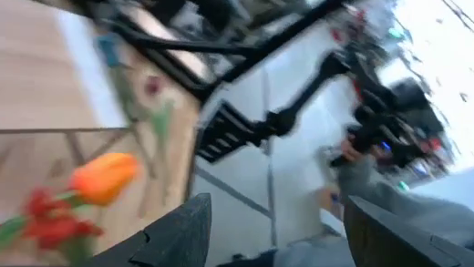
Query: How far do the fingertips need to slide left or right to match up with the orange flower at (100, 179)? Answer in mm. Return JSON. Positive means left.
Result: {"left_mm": 118}
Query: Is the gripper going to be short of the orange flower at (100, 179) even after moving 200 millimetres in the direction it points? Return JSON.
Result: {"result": false}
